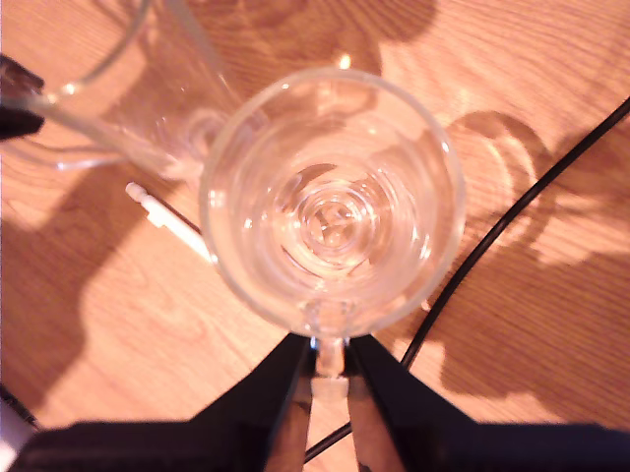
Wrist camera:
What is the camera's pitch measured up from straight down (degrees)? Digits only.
18
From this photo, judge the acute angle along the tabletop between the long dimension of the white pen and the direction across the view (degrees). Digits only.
38
